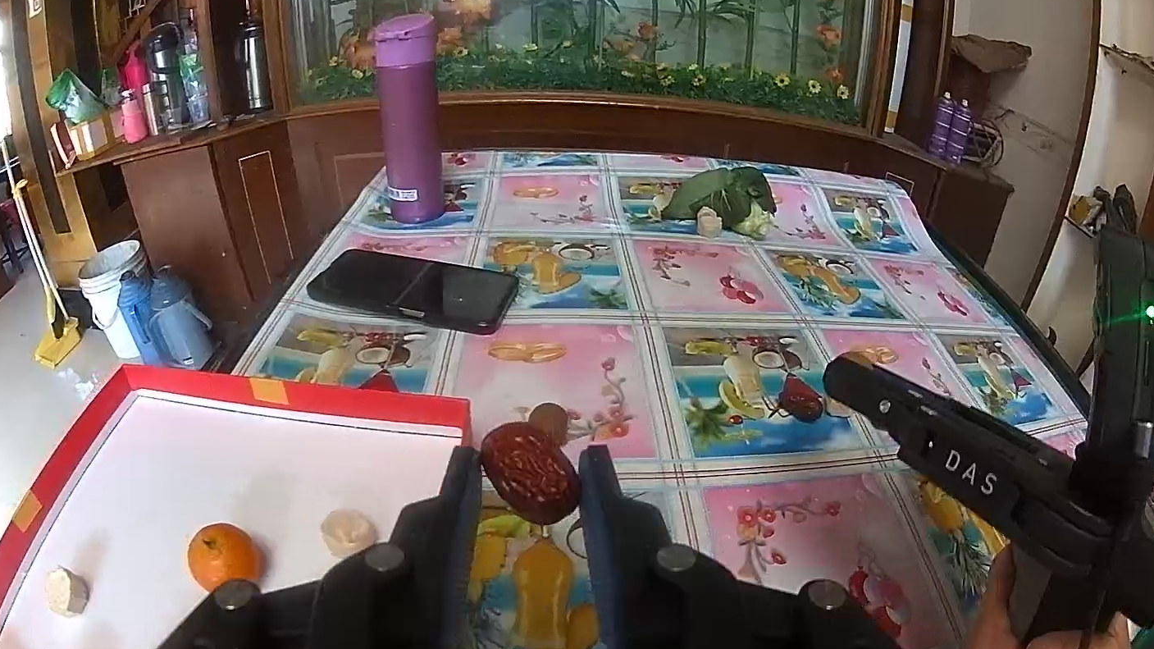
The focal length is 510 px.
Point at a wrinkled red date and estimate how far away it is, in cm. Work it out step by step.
Position in the image: (531, 473)
Edges: (497, 428), (563, 517)
Span in pixels = √((563 - 497)² + (517 - 428)²) = 111 px
Physical span ≈ 2.7 cm
Depth = focal length × physical span / span in pixels = 510 × 2.7 / 111 = 12.4 cm
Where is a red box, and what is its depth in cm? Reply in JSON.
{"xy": [306, 395], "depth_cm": 26.8}
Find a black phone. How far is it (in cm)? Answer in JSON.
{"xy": [412, 291], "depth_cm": 39.5}
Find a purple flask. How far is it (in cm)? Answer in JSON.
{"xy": [410, 121], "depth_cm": 47.2}
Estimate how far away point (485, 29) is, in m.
1.203
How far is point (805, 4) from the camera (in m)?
1.095
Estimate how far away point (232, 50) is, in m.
1.187
